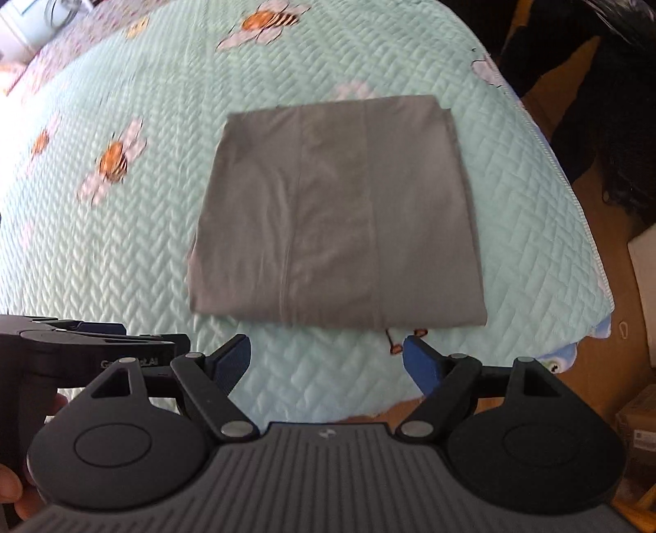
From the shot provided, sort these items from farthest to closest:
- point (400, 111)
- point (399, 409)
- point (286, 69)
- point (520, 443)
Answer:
point (286, 69)
point (400, 111)
point (399, 409)
point (520, 443)

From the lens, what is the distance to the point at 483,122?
0.254m

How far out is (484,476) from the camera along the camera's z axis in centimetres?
4.1

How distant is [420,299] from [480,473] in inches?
6.42

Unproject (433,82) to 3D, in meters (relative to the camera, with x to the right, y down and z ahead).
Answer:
(0.113, -0.203, 0.277)

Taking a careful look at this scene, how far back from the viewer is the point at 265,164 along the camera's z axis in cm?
25.7

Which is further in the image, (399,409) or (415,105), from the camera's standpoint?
(415,105)

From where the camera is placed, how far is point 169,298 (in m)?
0.246

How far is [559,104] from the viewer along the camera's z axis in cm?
87.3

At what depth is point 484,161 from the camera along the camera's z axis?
243 mm

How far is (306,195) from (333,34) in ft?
0.896

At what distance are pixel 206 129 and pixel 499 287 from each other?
1.086 feet

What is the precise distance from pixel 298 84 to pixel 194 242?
0.209m

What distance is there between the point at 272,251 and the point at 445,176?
0.489 ft

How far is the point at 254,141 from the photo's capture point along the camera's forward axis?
27.1cm

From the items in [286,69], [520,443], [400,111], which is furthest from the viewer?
[286,69]

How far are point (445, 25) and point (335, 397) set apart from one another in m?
0.480

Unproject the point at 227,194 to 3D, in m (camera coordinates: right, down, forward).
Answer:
(-0.091, -0.066, 0.257)

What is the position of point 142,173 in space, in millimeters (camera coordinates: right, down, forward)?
(-220, -110, 296)

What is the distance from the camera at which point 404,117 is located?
0.824ft

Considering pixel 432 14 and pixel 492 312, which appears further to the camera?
pixel 432 14

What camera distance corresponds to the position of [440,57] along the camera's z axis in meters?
0.288

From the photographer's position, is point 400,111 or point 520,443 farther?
point 400,111
